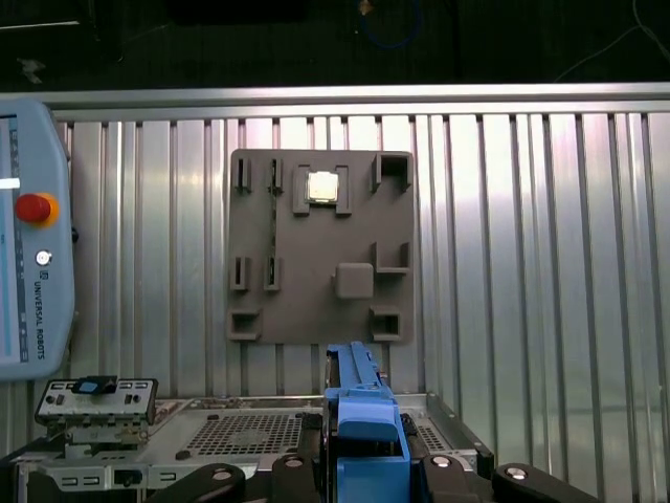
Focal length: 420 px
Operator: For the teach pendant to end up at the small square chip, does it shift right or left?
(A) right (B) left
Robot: A
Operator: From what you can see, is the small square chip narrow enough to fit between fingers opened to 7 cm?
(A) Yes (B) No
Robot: A
